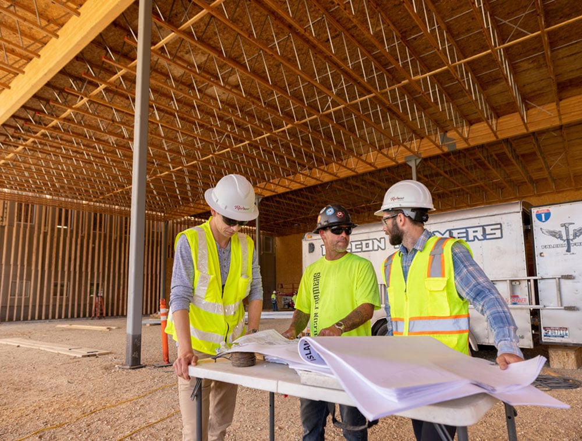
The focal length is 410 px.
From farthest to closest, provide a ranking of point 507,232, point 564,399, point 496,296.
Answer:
1. point 507,232
2. point 564,399
3. point 496,296

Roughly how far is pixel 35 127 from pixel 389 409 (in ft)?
49.2

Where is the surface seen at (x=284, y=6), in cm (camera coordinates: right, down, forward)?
(-15, -466, 882)

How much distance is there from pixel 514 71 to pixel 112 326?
16.6 m

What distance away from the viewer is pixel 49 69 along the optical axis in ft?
31.5

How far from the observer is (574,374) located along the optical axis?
6.51 metres

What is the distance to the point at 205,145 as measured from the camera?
1565 centimetres

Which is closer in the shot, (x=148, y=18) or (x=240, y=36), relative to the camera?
(x=148, y=18)

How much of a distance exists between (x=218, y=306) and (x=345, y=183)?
63.3 ft

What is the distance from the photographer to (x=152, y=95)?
39.3 ft

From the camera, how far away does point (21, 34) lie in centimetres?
970

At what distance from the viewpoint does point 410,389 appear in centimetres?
115

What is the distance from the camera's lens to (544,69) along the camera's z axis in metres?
10.8

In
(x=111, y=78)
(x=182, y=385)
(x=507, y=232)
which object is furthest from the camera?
(x=111, y=78)

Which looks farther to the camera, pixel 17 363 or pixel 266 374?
pixel 17 363

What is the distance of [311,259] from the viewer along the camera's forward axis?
32.3 feet

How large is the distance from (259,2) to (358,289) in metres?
7.54

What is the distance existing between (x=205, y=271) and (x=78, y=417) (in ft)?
11.7

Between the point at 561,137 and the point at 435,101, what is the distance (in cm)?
637

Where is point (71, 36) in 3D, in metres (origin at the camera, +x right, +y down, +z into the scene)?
(-4.83, -4.03, 8.91)

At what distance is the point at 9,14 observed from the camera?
816 cm

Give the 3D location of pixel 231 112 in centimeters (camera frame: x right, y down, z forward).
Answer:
(-184, -336, 1260)

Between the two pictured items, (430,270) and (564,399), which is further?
(564,399)
